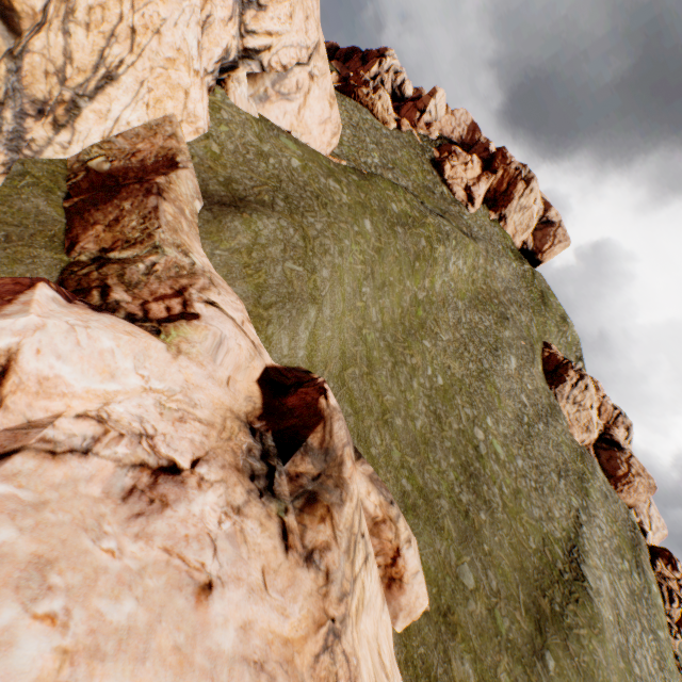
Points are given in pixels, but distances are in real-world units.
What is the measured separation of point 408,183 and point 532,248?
121 feet

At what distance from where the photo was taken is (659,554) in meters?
45.4

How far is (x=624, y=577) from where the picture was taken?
33438 millimetres

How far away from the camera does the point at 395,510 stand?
14398 millimetres

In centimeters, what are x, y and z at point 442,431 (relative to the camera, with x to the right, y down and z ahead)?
(782, 692, 2619)

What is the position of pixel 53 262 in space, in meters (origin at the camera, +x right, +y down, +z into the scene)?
(-9.32, -2.54, 11.07)

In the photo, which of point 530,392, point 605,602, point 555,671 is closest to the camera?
point 555,671

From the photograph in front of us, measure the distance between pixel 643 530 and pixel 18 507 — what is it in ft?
225

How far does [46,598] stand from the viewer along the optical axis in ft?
14.2

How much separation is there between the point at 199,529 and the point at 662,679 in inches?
1750

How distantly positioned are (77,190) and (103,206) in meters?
1.70

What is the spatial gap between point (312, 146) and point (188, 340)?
26138 mm

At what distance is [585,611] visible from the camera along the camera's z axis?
76.7 feet

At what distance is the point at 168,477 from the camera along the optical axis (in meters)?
8.25

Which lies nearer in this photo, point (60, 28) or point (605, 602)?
point (60, 28)

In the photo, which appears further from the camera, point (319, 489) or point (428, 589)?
point (428, 589)

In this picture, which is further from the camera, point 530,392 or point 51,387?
point 530,392

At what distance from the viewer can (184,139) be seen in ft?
55.4

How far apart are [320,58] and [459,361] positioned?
93.2ft

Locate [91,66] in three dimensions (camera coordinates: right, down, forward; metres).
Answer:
(-8.90, -9.78, 12.15)

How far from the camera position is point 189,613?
623cm

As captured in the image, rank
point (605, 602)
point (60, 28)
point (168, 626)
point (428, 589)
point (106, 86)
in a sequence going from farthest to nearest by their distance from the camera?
1. point (605, 602)
2. point (428, 589)
3. point (106, 86)
4. point (60, 28)
5. point (168, 626)

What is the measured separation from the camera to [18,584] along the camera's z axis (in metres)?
4.20
